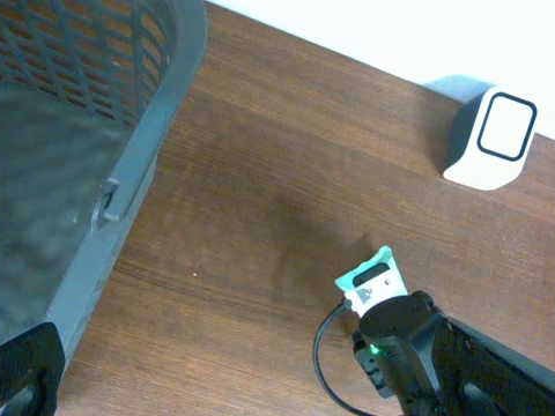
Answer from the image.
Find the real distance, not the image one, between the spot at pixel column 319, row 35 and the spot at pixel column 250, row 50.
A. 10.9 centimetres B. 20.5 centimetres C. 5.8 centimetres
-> A.
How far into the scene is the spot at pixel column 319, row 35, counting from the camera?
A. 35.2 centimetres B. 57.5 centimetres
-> B.
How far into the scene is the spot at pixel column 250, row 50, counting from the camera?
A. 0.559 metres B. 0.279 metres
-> A.
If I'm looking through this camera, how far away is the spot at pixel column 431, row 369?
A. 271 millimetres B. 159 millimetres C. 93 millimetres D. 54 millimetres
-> A.
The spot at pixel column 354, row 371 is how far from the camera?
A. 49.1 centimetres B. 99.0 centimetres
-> A.
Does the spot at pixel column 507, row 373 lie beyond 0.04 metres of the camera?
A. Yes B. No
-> A.
